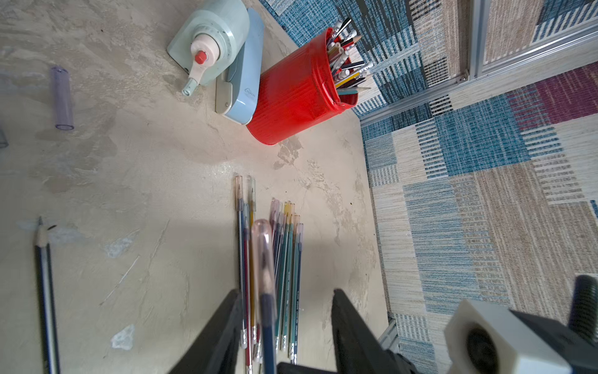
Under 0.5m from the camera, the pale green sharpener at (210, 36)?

yes

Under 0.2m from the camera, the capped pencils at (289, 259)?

no

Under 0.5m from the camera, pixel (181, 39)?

yes

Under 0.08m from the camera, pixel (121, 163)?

no

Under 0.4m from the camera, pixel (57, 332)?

yes

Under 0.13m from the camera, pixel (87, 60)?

no

